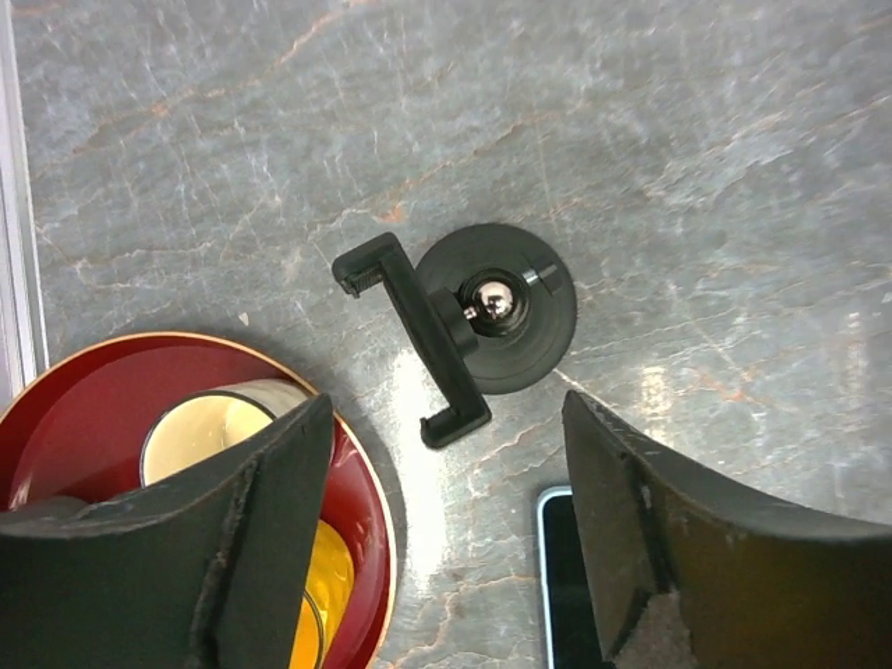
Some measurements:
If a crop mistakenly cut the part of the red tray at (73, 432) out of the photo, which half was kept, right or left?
Right.
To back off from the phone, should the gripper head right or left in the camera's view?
Left.
